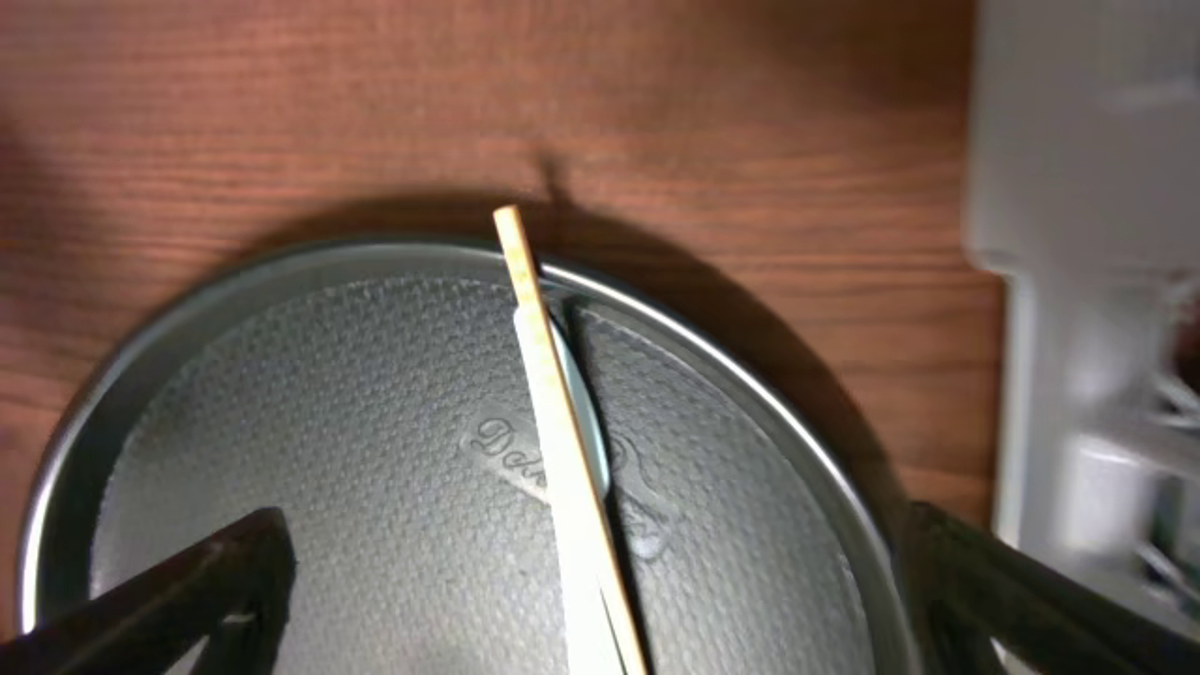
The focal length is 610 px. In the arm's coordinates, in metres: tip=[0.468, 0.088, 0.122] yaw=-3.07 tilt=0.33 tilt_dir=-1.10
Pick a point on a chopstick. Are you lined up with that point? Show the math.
Chopstick: at (572, 495)
Spot straight below the gripper: (642, 390)
Gap right in the picture ≈ -0.023 m
Gap up in the picture ≈ -0.036 m
Picture right, in the arm's axes = (cos(yaw), sin(yaw)) = (cos(-3.07), sin(-3.07)) = (-0.997, -0.072)
Picture up, in the arm's axes = (-sin(yaw), cos(yaw)) = (0.072, -0.997)
Move = gap right · picture right + gap up · picture up = -0.023 · (-0.997, -0.072) + (-0.036) · (0.072, -0.997) = (0.020, 0.038) m
New position = tip + move = (0.468, 0.088) + (0.020, 0.038) = (0.488, 0.126) m
Distance to move = √(0.020² + 0.038²) = 0.043 m
Lined up (within 0.02 m)? 0.043 ≥ 0.02, so no
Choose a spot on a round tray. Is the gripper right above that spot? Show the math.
Round tray: at (314, 394)
Spot straight below the gripper: (642, 390)
Gap right in the picture ≈ -0.127 m
Gap up in the picture ≈ -0.007 m
Picture right, in the arm's axes = (cos(yaw), sin(yaw)) = (cos(-3.07), sin(-3.07)) = (-0.997, -0.072)
Picture up, in the arm's axes = (-sin(yaw), cos(yaw)) = (0.072, -0.997)
Move = gap right · picture right + gap up · picture up = -0.127 · (-0.997, -0.072) + (-0.007) · (0.072, -0.997) = (0.126, 0.016) m
New position = tip + move = (0.468, 0.088) + (0.126, 0.016) = (0.594, 0.104) m
Distance to move = √(0.126² + 0.016²) = 0.127 m
Lined up (within 0.02 m)? 0.127 ≥ 0.02, so no
